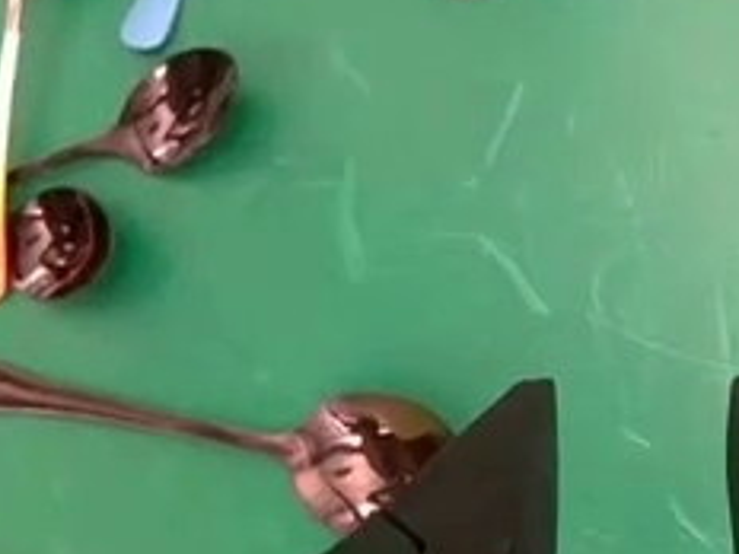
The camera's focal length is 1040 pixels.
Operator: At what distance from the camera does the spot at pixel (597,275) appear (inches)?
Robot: 12.8 in.
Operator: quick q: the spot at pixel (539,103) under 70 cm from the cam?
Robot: Yes.
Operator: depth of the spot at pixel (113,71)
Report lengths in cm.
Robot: 39.2 cm.
